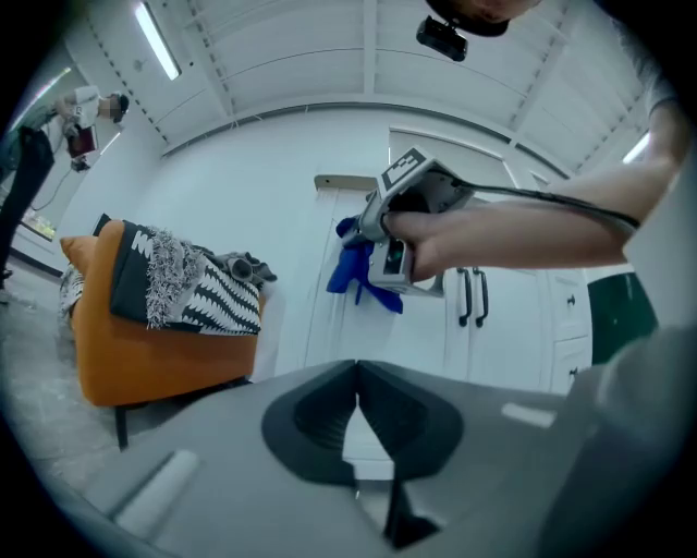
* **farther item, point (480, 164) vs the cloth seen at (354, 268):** point (480, 164)
